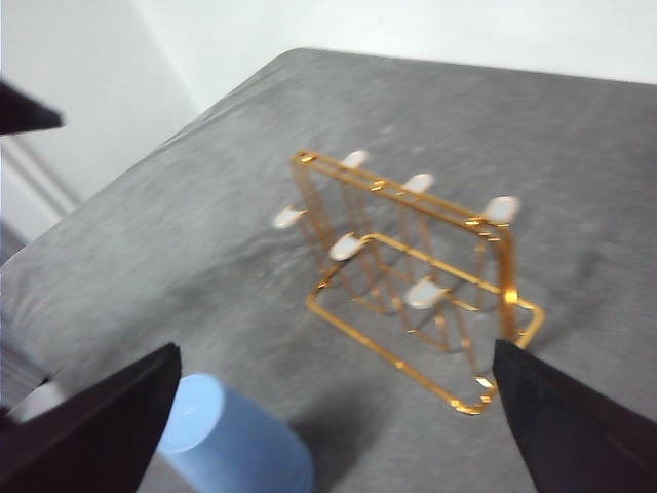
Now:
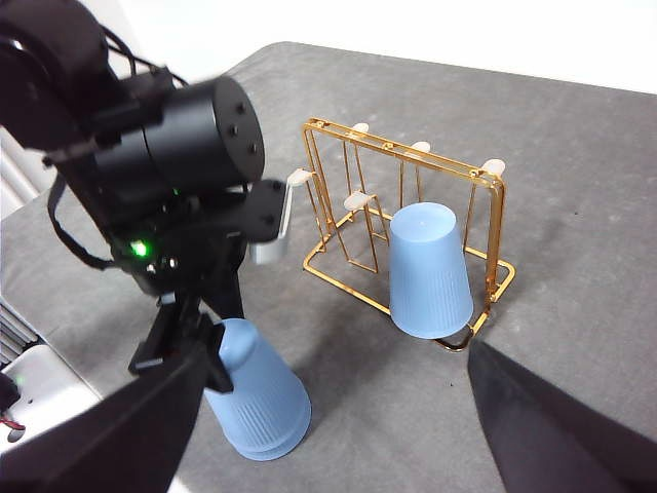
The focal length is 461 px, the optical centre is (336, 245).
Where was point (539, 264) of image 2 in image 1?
[570, 307]
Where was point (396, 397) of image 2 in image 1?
[400, 469]
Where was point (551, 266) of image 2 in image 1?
[585, 309]
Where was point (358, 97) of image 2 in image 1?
[374, 106]
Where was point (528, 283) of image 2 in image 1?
[557, 332]
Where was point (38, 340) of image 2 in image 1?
[44, 382]
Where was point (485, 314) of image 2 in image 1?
hidden
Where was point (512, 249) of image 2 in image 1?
[539, 287]
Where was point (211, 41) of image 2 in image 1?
[230, 50]
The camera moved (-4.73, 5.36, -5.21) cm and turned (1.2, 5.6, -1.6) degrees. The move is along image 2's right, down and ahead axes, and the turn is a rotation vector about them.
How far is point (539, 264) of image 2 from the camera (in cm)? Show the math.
Match in image 1: (570, 307)
Lens distortion: small
Corrected for the turn = (570, 307) rotated by (-1.2, -5.6, 1.6) degrees = (515, 320)
Disparity in y = 320 - 264 = 56 px
Pixels from centre = 320 - 245 = 75 px
Depth = (focal length * move down - pixels from centre * move ahead) / disparity = (461 * 5.36 - 75 * (-5.21)) / 56 = (2470.96 - (-390.75)) / 56 = 2861.71 / 56 = 51.1 cm
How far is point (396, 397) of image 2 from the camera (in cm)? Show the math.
Match in image 1: (400, 469)
Lens distortion: small
Corrected for the turn = (400, 469) rotated by (-1.2, -5.6, 1.6) degrees = (349, 480)
Disparity in y = 480 - 397 = 83 px
Pixels from centre = 480 - 245 = 235 px
Depth = (focal length * move down - pixels from centre * move ahead) / disparity = (461 * 5.36 - 235 * (-5.21)) / 83 = (2470.96 - (-1224.35)) / 83 = 3695.31 / 83 = 44.5 cm
